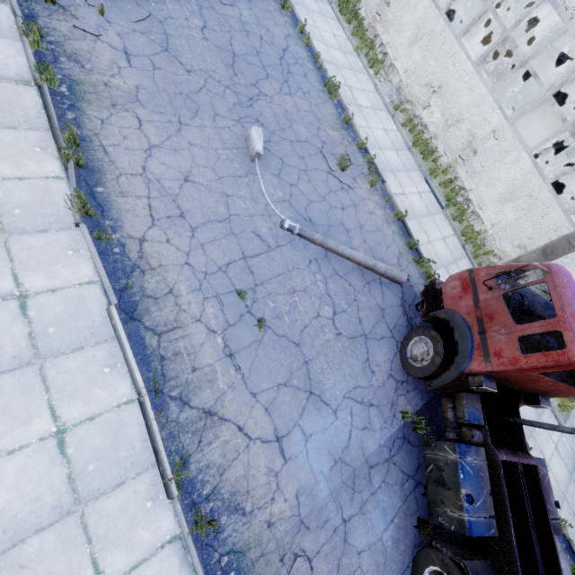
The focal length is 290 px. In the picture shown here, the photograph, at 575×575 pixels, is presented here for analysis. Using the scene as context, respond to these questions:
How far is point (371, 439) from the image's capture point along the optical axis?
6.24 metres

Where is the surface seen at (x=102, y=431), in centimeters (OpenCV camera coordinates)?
(-263, 205, 409)

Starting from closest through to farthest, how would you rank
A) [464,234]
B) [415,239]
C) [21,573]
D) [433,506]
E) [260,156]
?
[21,573], [433,506], [260,156], [415,239], [464,234]

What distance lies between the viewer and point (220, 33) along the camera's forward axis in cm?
858

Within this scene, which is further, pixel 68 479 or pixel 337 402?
pixel 337 402

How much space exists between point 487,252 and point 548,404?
726 cm

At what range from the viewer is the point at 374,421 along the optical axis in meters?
6.44

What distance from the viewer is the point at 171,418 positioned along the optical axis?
4559 millimetres

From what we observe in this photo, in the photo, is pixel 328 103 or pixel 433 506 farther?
pixel 328 103

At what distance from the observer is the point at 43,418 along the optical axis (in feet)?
12.6

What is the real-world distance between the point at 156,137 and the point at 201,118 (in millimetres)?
1415

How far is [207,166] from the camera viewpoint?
6625 mm

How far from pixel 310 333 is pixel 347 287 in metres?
1.81

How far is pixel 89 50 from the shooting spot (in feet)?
20.2

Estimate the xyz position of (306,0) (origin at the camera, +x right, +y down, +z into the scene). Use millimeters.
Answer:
(825, -12254, 12273)

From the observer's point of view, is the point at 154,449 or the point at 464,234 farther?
the point at 464,234

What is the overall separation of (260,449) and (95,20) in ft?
32.1

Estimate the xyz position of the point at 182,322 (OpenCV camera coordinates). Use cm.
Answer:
(-188, 64, 515)

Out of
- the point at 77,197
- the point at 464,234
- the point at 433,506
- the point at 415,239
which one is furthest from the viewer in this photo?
the point at 464,234

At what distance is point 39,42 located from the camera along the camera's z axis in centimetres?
547

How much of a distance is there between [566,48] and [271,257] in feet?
59.1

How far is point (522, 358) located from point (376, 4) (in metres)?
16.7

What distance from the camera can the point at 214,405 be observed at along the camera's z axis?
194 inches
